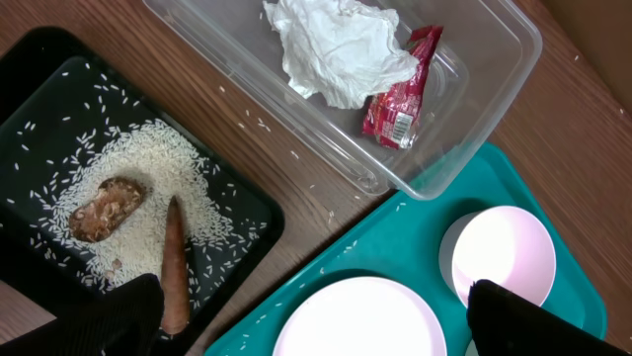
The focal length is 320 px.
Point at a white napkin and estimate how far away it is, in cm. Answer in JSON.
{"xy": [346, 59], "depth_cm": 30.3}
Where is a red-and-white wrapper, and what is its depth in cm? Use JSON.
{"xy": [391, 117], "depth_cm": 33.4}
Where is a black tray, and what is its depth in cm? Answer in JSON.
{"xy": [40, 95], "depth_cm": 29.1}
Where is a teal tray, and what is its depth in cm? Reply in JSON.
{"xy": [387, 248], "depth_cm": 35.3}
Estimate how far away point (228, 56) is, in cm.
32.0
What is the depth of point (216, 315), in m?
0.32
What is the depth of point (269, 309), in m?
0.32
